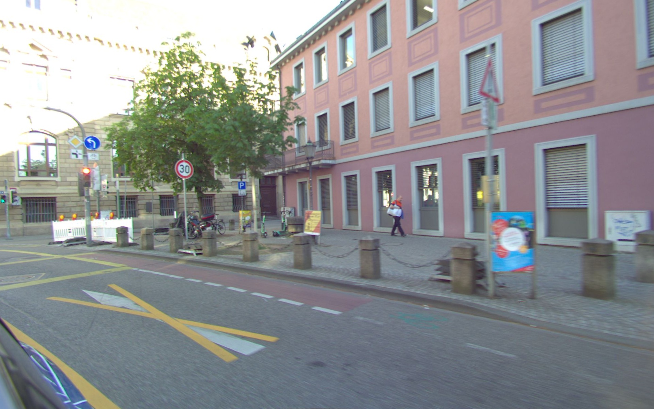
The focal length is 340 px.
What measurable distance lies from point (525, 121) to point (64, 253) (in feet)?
55.8

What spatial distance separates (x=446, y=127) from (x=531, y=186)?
371 cm

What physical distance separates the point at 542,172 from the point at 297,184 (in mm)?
14217

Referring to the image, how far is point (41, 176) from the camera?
30585 millimetres

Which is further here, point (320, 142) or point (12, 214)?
point (12, 214)

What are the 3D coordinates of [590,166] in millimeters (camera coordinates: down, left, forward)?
(-952, -7191, 9111)

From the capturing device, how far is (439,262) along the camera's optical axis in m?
8.66

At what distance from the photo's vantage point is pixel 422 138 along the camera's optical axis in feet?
44.6

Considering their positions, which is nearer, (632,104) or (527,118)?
(632,104)

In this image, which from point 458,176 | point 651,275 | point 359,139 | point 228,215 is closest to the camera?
point 651,275

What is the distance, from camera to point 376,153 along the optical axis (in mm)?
15792

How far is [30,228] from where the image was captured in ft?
80.3

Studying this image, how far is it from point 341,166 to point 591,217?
36.4 feet

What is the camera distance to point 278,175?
2247 centimetres

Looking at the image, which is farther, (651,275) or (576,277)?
(576,277)

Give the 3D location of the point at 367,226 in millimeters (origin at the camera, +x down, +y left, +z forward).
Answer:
(1085, -2218, 16482)

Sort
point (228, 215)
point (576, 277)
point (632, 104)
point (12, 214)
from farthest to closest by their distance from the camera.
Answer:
point (228, 215) > point (12, 214) > point (632, 104) > point (576, 277)

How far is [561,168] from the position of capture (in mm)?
9782

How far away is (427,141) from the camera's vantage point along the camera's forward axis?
13.4 metres

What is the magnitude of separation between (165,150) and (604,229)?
17.1 metres

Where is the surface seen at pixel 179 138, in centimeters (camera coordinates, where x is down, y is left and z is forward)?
(-285, 640, 1529)

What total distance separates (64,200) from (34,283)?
74.1 ft

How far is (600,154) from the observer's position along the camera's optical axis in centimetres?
891
